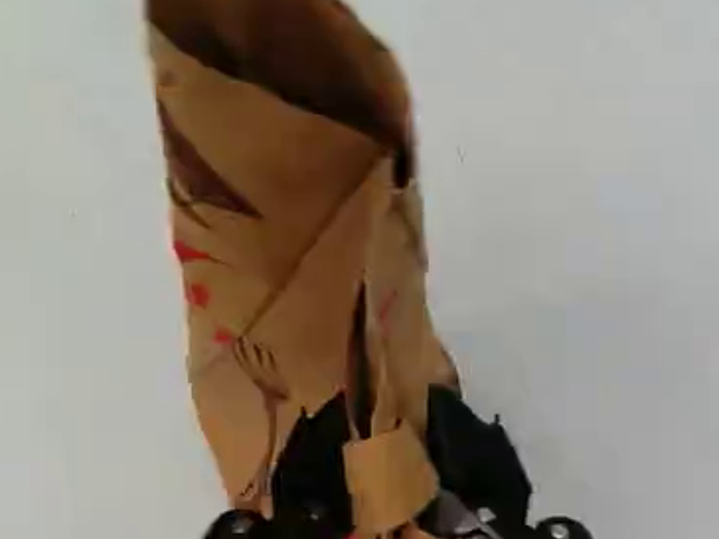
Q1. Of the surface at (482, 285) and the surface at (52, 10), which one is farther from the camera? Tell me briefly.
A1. the surface at (52, 10)

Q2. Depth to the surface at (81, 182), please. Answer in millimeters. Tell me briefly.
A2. That's 474 millimetres.

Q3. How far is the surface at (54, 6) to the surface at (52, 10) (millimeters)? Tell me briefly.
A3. Approximately 5 millimetres.

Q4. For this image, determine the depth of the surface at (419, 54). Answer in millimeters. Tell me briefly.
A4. About 488 millimetres from the camera.

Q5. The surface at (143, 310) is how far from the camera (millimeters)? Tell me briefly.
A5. It's 438 millimetres away.

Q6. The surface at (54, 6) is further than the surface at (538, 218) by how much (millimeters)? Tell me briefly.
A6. Around 89 millimetres deeper.

